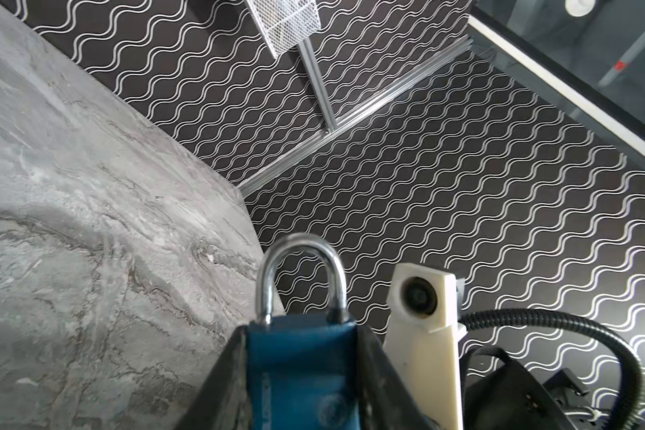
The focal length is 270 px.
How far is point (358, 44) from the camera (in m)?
0.75
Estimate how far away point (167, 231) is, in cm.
45.3
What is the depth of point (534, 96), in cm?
77.2
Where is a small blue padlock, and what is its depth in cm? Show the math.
Location: (301, 348)
Edges: (247, 341), (356, 337)
Span in pixels = sqrt((356 - 247)^2 + (341 - 337)^2) = 109 px
Actual span: about 3.5 cm
Depth = focal length * actual span / span in pixels = 270 * 3.5 / 109 = 8.7 cm
